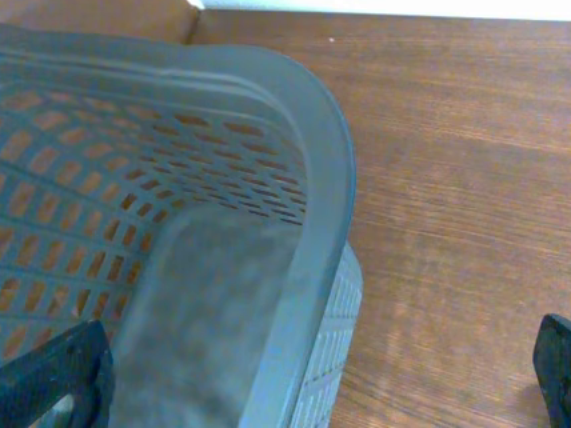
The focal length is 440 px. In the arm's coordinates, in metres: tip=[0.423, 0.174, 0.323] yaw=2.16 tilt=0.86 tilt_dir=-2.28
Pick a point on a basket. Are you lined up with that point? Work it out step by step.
Basket: pixel (127, 167)
Going straight down, the gripper lands at: (430, 350)
Error right in the picture: about -0.241 m
Error up in the picture: about 0.148 m
Picture right, in the arm's axes = (cos(yaw), sin(yaw)) = (cos(2.16), sin(2.16)) = (-0.556, 0.831)
Picture up, in the arm's axes = (-sin(yaw), cos(yaw)) = (-0.831, -0.556)
Move = error right * picture right + error up * picture up = -0.241 * (-0.556, 0.831) + 0.148 * (-0.831, -0.556) = (0.011, -0.283) m
Goal = tip + move = (0.423, 0.174) + (0.011, -0.283) = (0.434, -0.109) m
Length of the move = sqrt(0.011^2 + (-0.283)^2) = 0.283 m
Lined up (within 0.02 m)? 0.283 >= 0.02, so no
